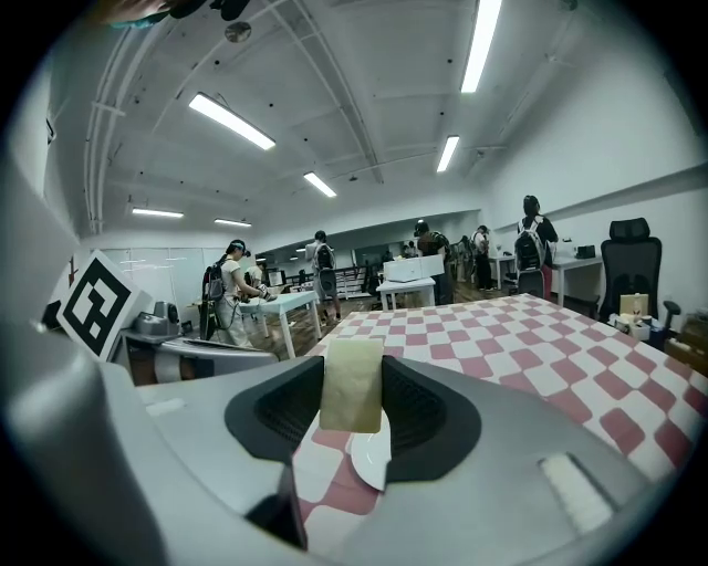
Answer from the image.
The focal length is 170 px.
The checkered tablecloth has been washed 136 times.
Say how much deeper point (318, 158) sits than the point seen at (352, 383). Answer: 3.17 m.
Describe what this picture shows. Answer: A gripper holds a pale yellow block-like item over a table with a pink and white checkered cloth, in a large white room where several people wearing backpacks stand near white tables.
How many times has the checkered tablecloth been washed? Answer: The checkered tablecloth has been washed 136 times.
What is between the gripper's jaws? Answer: A pale yellow, block-like item.
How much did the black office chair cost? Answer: Can't tell from the photo.
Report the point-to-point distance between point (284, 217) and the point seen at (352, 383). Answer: 6.05 m.
